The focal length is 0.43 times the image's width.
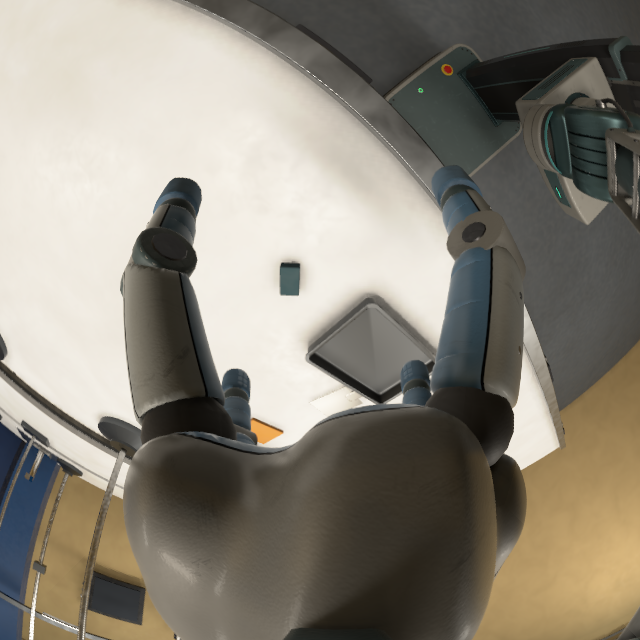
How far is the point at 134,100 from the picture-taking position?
0.231 meters

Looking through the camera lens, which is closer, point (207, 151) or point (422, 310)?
point (207, 151)

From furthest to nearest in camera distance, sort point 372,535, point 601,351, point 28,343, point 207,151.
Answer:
1. point 601,351
2. point 28,343
3. point 207,151
4. point 372,535

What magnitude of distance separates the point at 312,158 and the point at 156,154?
22.6cm

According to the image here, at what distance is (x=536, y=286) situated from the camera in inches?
57.80

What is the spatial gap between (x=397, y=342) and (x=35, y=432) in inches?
89.48

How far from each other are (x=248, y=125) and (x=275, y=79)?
0.072m

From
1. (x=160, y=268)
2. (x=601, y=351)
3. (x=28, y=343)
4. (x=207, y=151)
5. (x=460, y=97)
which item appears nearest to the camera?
(x=160, y=268)

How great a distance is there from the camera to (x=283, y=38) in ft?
0.625

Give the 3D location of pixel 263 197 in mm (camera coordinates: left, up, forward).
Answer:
(78, 169, 344)

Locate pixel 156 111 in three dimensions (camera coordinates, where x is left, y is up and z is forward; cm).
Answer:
(22.6, 28.8, 25.0)

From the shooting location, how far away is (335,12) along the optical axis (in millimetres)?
617

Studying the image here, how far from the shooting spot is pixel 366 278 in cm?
42.6

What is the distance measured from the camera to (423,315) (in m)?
0.473

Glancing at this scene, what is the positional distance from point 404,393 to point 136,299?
0.162 metres

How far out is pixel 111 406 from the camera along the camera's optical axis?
2.196 feet

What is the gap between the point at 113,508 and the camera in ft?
7.006

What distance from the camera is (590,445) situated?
6.716 ft

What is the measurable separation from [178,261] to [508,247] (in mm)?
96

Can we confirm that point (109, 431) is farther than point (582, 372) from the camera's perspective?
No

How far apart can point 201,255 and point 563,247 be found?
2069 mm

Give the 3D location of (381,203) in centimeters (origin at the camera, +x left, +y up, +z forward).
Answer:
(-8.6, 16.3, 35.2)

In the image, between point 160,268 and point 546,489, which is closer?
point 160,268
